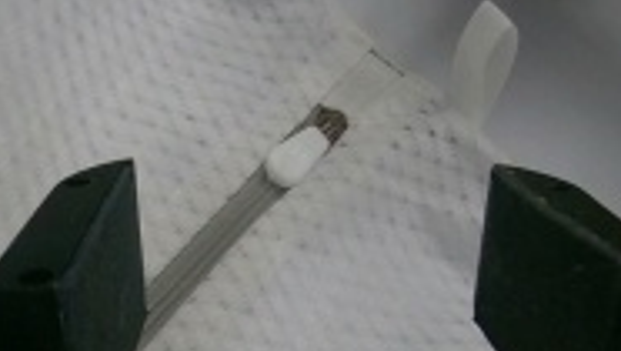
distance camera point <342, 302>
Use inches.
That's 7.0 in.

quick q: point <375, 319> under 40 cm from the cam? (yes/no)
yes

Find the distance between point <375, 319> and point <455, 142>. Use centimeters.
I get 5.5 cm.

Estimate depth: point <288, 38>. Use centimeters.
21.3 cm or so.

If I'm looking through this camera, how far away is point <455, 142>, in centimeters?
The depth is 20.3 cm.

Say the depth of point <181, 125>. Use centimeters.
Point <181, 125> sits about 18.5 cm away.

